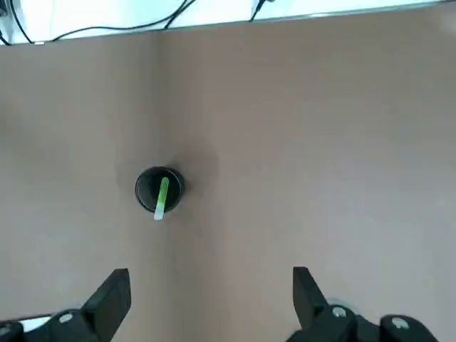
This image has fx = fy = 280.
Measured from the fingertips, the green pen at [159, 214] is 38.1cm away.
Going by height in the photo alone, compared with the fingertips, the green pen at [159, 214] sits higher.
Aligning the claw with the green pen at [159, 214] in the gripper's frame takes 12.3cm left and 6.5cm down.
